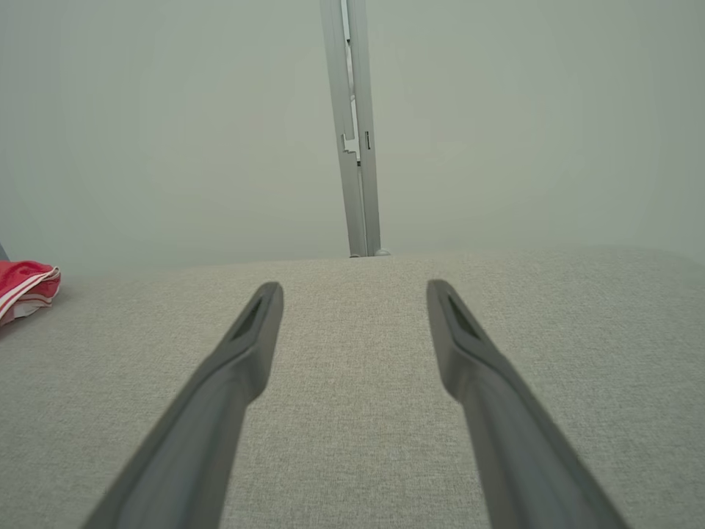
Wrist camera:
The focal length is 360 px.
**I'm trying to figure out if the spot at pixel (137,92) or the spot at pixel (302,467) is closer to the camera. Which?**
The spot at pixel (302,467)

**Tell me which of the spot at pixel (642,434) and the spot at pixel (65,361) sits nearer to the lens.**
The spot at pixel (642,434)

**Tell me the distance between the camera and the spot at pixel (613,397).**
25.8 centimetres

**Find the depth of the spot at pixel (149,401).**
28.4 centimetres

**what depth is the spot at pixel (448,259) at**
46.0 centimetres

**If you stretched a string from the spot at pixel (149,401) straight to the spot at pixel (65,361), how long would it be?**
13.0 centimetres

